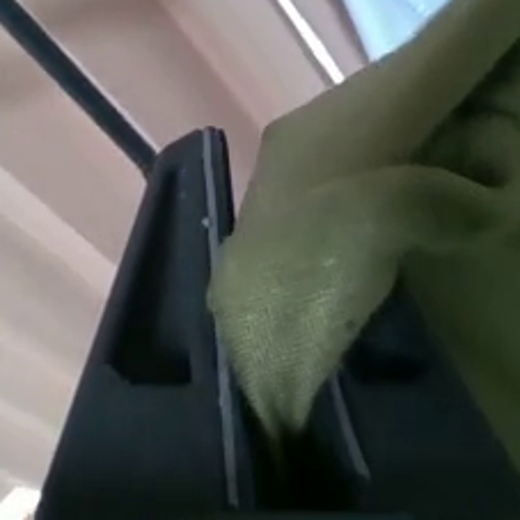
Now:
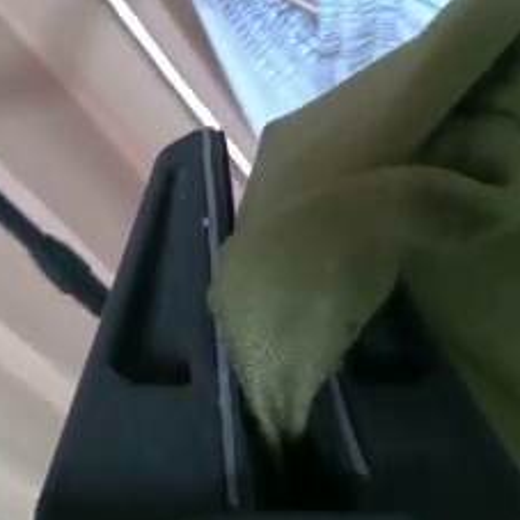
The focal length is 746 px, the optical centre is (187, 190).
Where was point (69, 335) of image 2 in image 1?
hidden
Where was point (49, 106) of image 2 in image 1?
[153, 26]
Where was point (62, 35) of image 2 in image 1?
out of view
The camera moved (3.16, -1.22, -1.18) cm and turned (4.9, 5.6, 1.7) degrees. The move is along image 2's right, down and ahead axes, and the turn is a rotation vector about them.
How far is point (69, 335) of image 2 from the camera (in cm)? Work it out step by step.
In image 1: hidden, so can't triangulate
Depth ≈ 100.7 cm
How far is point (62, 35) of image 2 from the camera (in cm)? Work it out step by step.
In image 1: out of view, so can't triangulate
Depth ≈ 74.3 cm
